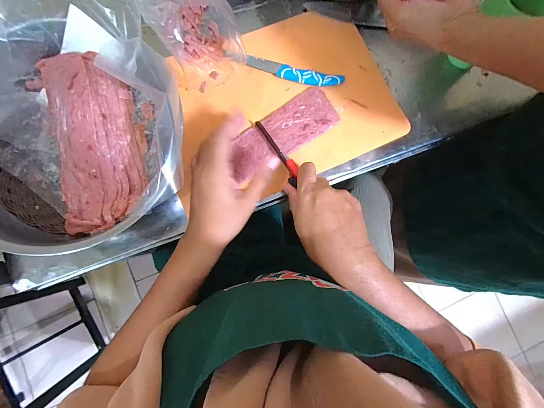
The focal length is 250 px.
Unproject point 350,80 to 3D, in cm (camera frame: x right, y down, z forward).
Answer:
(11.8, -18.6, 38.3)

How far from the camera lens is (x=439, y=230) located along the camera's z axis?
22.14 inches

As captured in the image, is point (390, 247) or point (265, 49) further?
point (390, 247)

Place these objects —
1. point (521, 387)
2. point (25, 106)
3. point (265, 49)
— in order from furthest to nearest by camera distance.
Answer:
point (265, 49) → point (25, 106) → point (521, 387)

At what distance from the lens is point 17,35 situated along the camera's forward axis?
287 millimetres

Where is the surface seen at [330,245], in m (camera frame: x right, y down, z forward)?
(0.061, 0.044, 0.269)

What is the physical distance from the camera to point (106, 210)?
29.5cm

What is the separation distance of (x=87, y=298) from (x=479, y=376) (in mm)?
1155

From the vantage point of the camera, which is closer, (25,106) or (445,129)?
(25,106)

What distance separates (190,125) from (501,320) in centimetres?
146.3

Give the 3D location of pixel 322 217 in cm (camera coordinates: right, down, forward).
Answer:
(5.6, 1.4, 28.0)

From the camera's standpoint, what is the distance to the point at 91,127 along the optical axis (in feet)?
1.013

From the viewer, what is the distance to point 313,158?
36.6 cm

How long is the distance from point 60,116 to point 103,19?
0.127 metres

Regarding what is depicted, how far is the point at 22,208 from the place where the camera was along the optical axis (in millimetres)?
305

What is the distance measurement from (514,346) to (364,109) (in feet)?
4.472

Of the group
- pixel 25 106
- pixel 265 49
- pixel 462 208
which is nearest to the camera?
pixel 25 106

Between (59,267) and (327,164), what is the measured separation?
378 millimetres

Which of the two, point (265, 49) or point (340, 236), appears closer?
point (340, 236)

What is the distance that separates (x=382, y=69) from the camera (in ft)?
1.312

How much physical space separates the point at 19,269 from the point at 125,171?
18.2 cm

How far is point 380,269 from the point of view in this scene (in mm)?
268

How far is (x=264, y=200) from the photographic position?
14.04 inches
